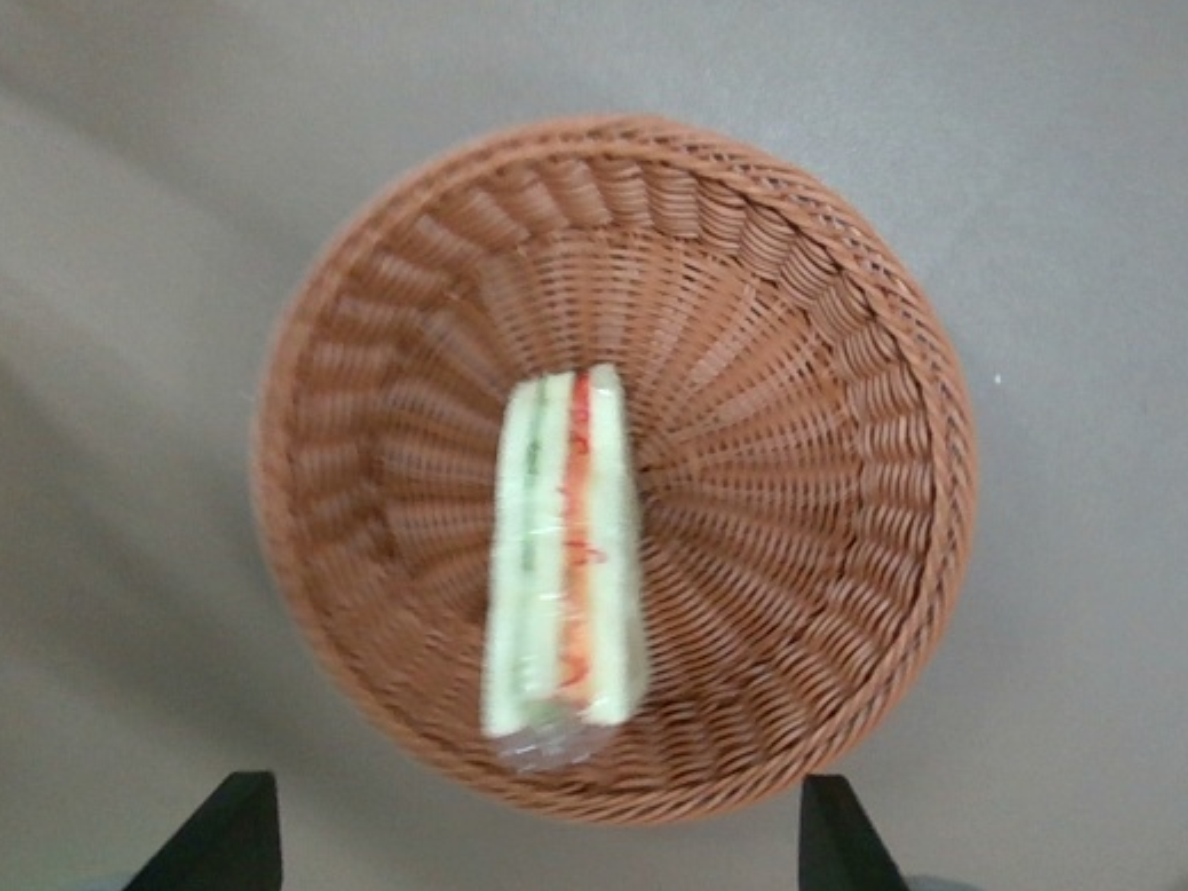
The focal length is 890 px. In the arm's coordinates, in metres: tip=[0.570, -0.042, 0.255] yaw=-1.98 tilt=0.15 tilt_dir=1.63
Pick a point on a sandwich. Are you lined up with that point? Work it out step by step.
Sandwich: at (561, 564)
Spot straight below the gripper: (653, 495)
Offset right in the picture ≈ -0.028 m
Offset up in the picture ≈ -0.009 m
Picture right, in the arm's axes = (cos(yaw), sin(yaw)) = (cos(-1.98), sin(-1.98)) = (-0.398, -0.917)
Picture up, in the arm's axes = (-sin(yaw), cos(yaw)) = (0.917, -0.398)
Move = offset right × picture right + offset up × picture up = -0.028 × (-0.398, -0.917) + (-0.009) × (0.917, -0.398) = (0.003, 0.029) m
New position = tip + move = (0.570, -0.042) + (0.003, 0.029) = (0.573, -0.013) m
Distance to move = √(0.003² + 0.029²) = 0.029 m
Lined up (within 0.02 m)? 0.029 ≥ 0.02, so no
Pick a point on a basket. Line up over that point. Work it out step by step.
Basket: at (884, 310)
Spot straight below the gripper: (653, 495)
Offset right in the picture ≈ 0.088 m
Offset up in the picture ≈ 0.081 m
Picture right, in the arm's axes = (cos(yaw), sin(yaw)) = (cos(-1.98), sin(-1.98)) = (-0.398, -0.917)
Picture up, in the arm's axes = (-sin(yaw), cos(yaw)) = (0.917, -0.398)
Move = offset right × picture right + offset up × picture up = 0.088 × (-0.398, -0.917) + 0.081 × (0.917, -0.398) = (0.039, -0.113) m
New position = tip + move = (0.570, -0.042) + (0.039, -0.113) = (0.609, -0.155) m
Distance to move = √(0.039² + (-0.113)²) = 0.120 m
Lined up to begin with (within 0.02 m)? 0.120 ≥ 0.02, so no
